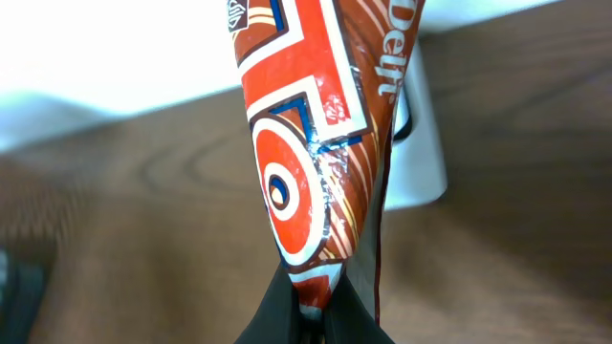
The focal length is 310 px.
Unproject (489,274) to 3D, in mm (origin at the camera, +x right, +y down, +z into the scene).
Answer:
(119, 67, 196)

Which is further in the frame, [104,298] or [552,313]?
[104,298]

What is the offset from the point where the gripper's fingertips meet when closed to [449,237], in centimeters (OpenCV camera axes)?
(10.2, 1.2, 12.0)

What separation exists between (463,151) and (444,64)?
0.084 metres

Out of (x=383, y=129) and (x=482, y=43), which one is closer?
(x=383, y=129)

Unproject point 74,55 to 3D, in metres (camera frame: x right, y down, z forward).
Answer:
(-0.271, -0.136, 0.363)

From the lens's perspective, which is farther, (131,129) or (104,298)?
(131,129)

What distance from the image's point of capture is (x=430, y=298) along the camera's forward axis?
0.674 ft

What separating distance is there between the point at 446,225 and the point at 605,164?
0.331 ft

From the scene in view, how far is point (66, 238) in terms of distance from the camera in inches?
16.28

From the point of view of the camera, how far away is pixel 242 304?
0.263 m

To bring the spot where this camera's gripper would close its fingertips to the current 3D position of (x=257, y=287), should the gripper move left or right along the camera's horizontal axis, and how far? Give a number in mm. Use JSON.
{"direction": "left", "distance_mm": 39}

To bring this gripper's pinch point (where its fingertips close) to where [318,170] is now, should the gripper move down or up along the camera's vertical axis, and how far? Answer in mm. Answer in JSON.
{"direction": "up", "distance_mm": 35}

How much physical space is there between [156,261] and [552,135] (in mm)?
366

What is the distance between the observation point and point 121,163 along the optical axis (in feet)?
1.386

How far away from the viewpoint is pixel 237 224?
298 mm

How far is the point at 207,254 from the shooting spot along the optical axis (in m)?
0.300

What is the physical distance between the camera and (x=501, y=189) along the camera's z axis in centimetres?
21.1

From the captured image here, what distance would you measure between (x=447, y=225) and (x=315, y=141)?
0.187 metres

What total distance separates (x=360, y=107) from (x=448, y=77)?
0.767ft

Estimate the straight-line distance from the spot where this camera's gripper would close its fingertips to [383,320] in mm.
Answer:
147

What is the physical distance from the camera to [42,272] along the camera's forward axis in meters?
0.403

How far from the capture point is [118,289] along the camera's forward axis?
0.336 meters

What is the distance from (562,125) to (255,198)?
9.74 inches

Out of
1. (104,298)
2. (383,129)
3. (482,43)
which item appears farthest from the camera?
(104,298)

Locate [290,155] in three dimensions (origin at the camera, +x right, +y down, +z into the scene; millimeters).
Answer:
(-3, -3, 67)

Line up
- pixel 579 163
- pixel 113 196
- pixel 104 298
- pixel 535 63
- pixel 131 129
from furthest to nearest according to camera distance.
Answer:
pixel 131 129 > pixel 113 196 > pixel 104 298 > pixel 535 63 > pixel 579 163
